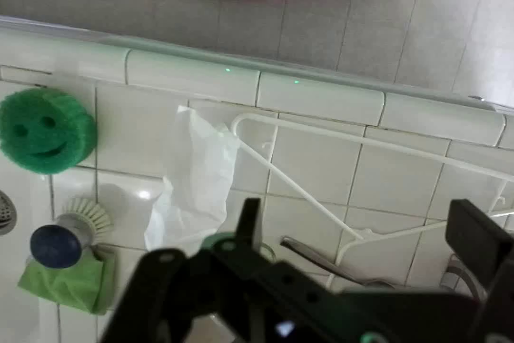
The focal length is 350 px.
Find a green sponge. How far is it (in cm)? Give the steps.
Position in the image: (44, 124)
Edge pixels: (32, 88), (59, 172)
Apparent size = sqrt((59 - 32)^2 + (172 - 88)^2) = 88 px
Actual size: about 9.6 cm
Depth = focal length * actual size / apparent size = 350 * 9.6 / 88 = 38.2 cm
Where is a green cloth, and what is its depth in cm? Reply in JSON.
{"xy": [76, 286], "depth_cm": 47.7}
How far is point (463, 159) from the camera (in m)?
0.451
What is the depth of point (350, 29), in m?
1.242
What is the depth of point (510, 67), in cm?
130.9
